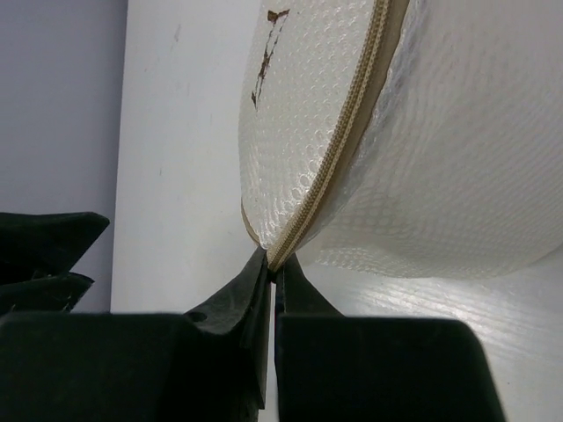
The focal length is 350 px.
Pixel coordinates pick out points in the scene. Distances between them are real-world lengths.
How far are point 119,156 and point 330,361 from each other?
0.784 m

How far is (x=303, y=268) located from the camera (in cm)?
32.2

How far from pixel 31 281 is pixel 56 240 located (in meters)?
0.047

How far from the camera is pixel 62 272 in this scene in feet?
0.782

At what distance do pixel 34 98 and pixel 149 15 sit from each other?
0.272 metres

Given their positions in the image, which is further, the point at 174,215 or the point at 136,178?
the point at 136,178

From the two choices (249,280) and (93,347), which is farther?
(249,280)

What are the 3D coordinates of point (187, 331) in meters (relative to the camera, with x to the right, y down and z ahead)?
(-0.011, 0.013, 0.036)

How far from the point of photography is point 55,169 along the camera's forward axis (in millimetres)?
680

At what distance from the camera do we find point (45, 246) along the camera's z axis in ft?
0.727

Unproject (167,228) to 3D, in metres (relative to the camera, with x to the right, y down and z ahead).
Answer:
(-0.188, 0.029, 0.537)

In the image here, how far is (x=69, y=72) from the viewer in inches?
26.92

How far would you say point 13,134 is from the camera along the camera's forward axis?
0.630 m

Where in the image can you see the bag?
[422, 132]

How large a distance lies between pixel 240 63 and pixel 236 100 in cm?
4.3

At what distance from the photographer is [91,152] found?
720 mm

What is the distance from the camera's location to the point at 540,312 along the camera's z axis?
0.190 m

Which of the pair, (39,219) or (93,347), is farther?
(39,219)
